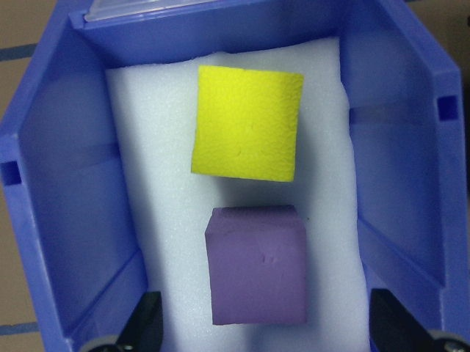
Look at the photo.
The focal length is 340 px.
camera to the blue bin at (x=51, y=219) distance pls
Give it in cm. Answer in a sentence.

The photo places the blue bin at (x=51, y=219) at a depth of 16.4 cm.

What's the actual width across the yellow block at (x=248, y=122) (cm)? Answer in a sentence.

To fit around the yellow block at (x=248, y=122), the fingers should spread 5.7 cm.

Let me know whether the purple block at (x=258, y=268) exceeds 9.2 cm in width. Return a boolean.

False

